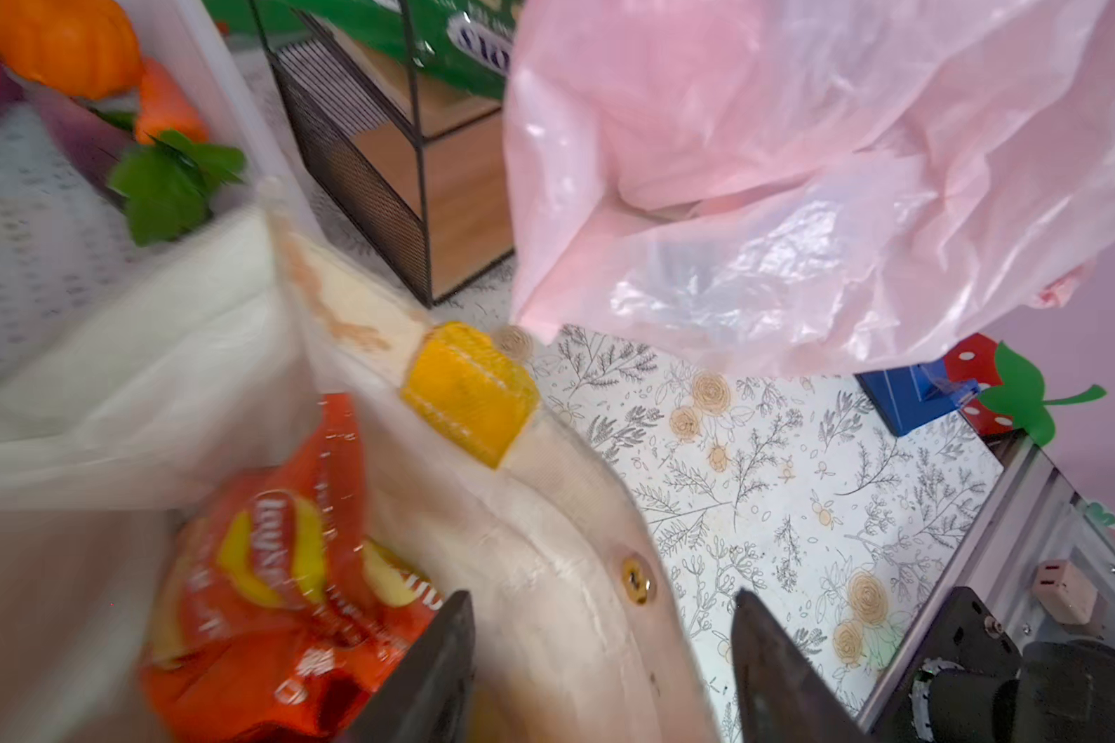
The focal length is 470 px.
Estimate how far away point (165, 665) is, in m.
0.175
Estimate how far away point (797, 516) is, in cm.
40.7
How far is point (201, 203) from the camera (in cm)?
30.7
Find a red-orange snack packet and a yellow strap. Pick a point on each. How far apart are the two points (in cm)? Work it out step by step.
Red-orange snack packet: at (272, 562), depth ≈ 14.7 cm
Yellow strap: at (471, 390), depth ≈ 15.4 cm
Gap across the image ≈ 7.8 cm
Depth gap = 15.4 - 14.7 = 0.7 cm
Distance = √(gap across the image² + depth gap²) = √(7.8² + 0.7²) = 7.8 cm
